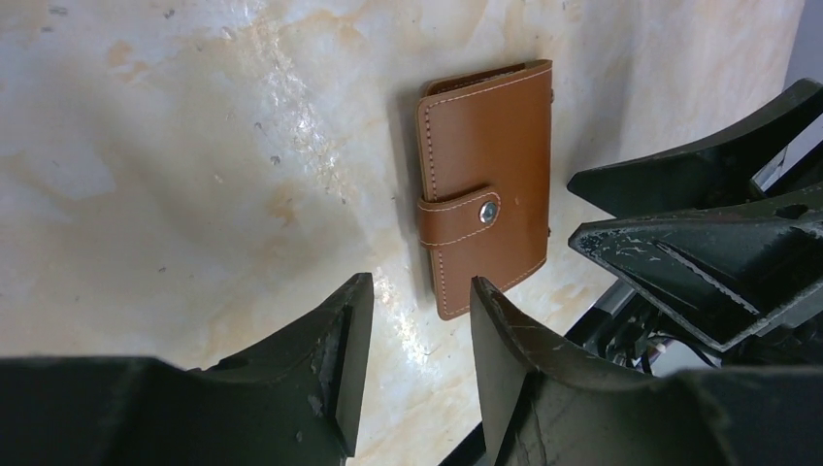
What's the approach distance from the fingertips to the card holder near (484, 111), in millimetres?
62 millimetres.
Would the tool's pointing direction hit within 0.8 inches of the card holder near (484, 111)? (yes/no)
No.
